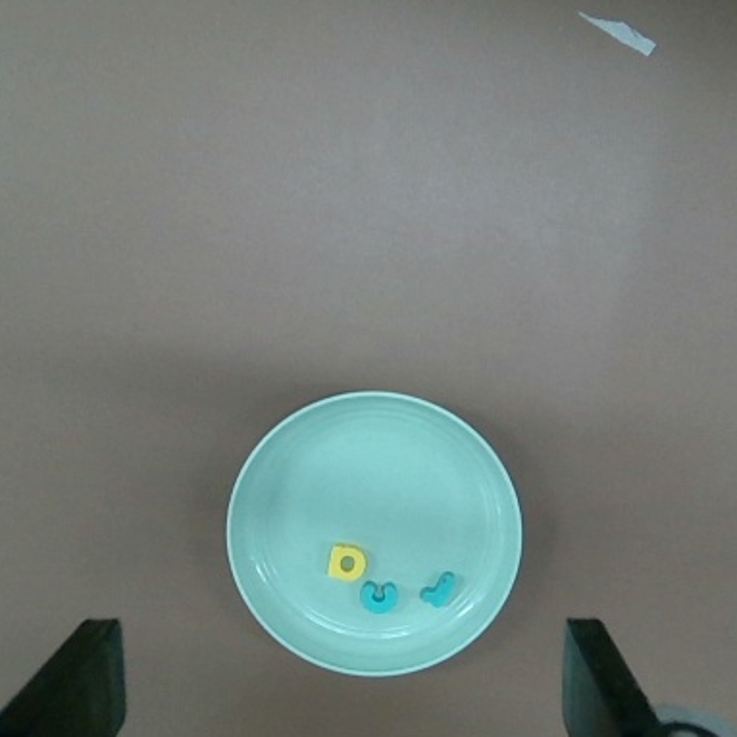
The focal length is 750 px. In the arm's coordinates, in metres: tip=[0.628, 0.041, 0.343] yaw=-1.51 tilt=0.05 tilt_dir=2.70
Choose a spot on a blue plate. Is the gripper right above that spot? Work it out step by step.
Blue plate: at (376, 532)
Going straight down, the gripper lands at: (390, 377)
Offset right in the image: about -0.012 m
Offset up in the image: about -0.107 m
Image right, in the arm's axes = (cos(yaw), sin(yaw)) = (cos(-1.51), sin(-1.51)) = (0.061, -0.998)
Image up, in the arm's axes = (-sin(yaw), cos(yaw)) = (0.998, 0.061)
Move = offset right * image right + offset up * image up = -0.012 * (0.061, -0.998) + (-0.107) * (0.998, 0.061) = (-0.108, 0.005) m
Goal = tip + move = (0.628, 0.041) + (-0.108, 0.005) = (0.520, 0.046) m
Distance to move = sqrt((-0.108)^2 + 0.005^2) = 0.108 m
Lined up (within 0.02 m)? 0.108 >= 0.02, so no
